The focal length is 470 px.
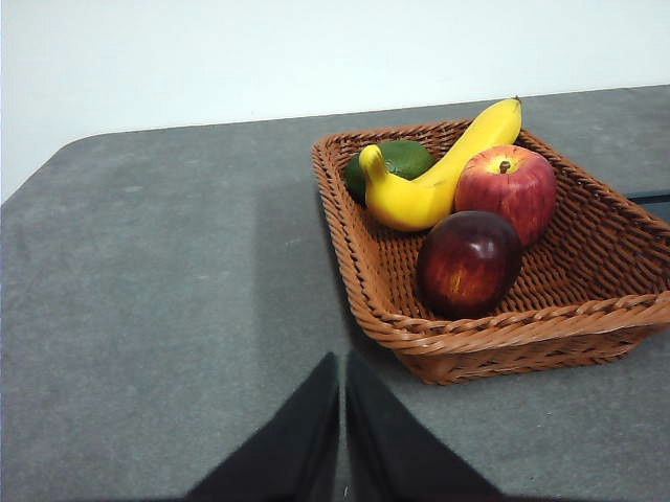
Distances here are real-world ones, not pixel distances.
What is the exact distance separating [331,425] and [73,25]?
0.67m

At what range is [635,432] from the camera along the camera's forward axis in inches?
9.30

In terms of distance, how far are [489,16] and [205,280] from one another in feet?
1.83

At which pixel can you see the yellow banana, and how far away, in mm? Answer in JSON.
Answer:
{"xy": [440, 174], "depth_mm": 377}

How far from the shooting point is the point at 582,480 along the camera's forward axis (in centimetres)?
21.7

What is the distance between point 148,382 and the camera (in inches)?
10.93

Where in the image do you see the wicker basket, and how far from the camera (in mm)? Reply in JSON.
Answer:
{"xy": [586, 313], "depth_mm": 220}

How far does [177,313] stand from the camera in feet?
1.08

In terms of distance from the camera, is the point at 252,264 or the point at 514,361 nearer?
the point at 514,361

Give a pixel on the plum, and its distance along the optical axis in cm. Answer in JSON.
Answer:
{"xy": [467, 264], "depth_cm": 26.7}

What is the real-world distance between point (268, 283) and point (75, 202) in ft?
0.86

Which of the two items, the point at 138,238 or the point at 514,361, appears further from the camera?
the point at 138,238

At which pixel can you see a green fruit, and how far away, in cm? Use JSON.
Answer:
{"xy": [396, 160], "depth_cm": 40.0}

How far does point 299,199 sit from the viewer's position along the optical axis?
1.548 ft

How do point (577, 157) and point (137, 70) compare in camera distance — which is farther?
point (137, 70)

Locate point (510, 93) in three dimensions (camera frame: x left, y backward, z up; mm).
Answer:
(-257, -734, 244)

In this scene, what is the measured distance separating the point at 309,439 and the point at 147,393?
0.22 metres

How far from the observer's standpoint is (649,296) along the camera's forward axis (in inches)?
8.89

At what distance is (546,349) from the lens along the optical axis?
24.8 centimetres

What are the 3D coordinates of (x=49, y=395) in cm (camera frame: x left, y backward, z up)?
(16.6, -27.1, -8.2)

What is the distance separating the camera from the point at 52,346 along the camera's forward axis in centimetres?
30.6

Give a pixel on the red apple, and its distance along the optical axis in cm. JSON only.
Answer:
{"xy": [507, 189], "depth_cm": 31.8}
